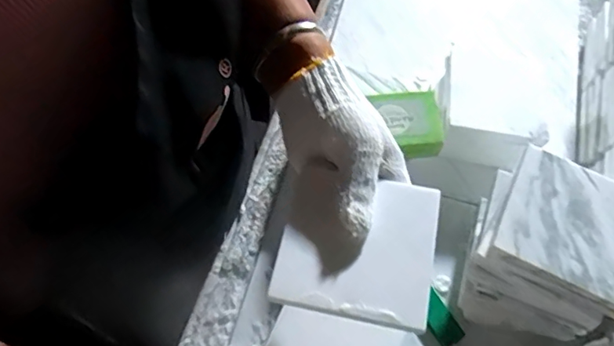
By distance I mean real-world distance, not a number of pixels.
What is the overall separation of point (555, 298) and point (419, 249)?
13.4 centimetres

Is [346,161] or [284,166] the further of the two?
[284,166]

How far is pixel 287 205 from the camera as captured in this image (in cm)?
54.8

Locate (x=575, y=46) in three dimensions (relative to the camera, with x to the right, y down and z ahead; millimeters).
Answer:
(346, -162, 680)

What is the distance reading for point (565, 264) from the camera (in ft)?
1.291

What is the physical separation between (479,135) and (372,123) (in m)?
0.212

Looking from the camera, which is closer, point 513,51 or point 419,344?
point 419,344

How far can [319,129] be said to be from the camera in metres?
0.374

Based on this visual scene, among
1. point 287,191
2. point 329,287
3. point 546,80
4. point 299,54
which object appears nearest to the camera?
point 329,287

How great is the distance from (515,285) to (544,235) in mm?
47

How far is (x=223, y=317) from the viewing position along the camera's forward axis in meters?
0.502

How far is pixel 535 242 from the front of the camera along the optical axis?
400 mm

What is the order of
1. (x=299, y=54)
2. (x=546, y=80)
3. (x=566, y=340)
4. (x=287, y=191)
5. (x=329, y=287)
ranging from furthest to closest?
1. (x=546, y=80)
2. (x=287, y=191)
3. (x=566, y=340)
4. (x=299, y=54)
5. (x=329, y=287)

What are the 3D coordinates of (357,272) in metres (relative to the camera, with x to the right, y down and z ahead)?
(0.033, 0.065, 0.343)

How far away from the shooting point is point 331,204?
0.373 m

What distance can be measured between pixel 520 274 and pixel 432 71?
1.010 feet

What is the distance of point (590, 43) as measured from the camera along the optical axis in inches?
25.44

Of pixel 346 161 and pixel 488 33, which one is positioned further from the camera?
pixel 488 33

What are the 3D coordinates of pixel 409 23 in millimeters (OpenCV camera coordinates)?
(131, -191, 675)

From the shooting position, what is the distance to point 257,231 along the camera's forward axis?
1.788 feet

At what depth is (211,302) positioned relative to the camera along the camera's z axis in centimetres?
51.4

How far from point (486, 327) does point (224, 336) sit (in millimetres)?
246

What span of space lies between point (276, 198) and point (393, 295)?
0.244 metres
